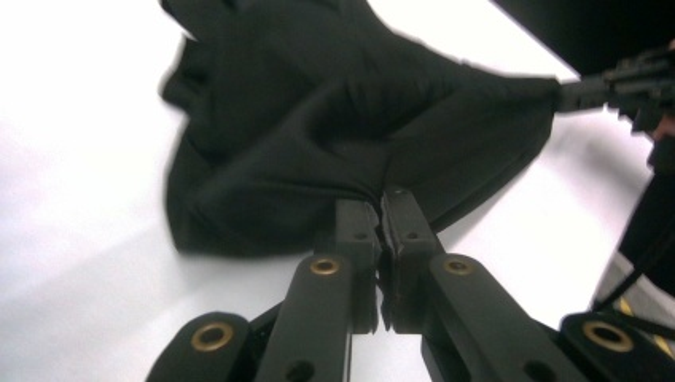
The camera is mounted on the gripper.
**How far is the surface at [187, 304] from where the picture was taken in inches? No need to be exact.**
6 inches or so.

**How far is the surface at [113, 37] from where the picture was taken in inches? No need to be exact.**
8 inches or so.

**How far is the surface at [443, 236] from where the picture was taken in inches? No need to be exact.**
9 inches or so.

**How far is the surface at [2, 116] from where the picture was taken in inches? No need to be exact.**
6 inches or so.

**How far is the surface at [234, 233] from where the picture was taken in inches? No need to be exact.**
6 inches or so.

**How far is the surface at [295, 177] from where the picture was taken in inches? No need to be exact.**
6 inches or so.

